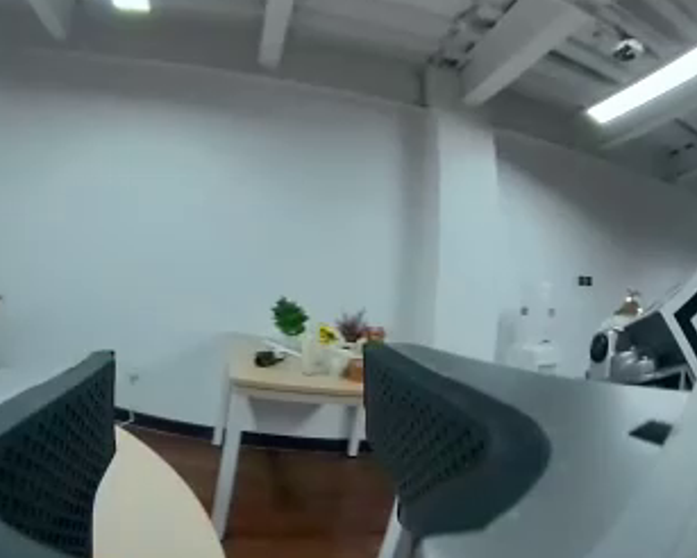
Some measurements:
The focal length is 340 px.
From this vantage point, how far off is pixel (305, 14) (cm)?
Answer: Around 202.1 cm.
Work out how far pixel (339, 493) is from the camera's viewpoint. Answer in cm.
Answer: Around 199.6 cm.
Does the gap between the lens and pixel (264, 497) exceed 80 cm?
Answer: Yes.
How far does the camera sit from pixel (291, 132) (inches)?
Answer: Around 94.0 in.
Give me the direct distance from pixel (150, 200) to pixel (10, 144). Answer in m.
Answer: Around 1.290 m.
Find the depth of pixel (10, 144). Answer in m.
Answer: Around 1.606 m.
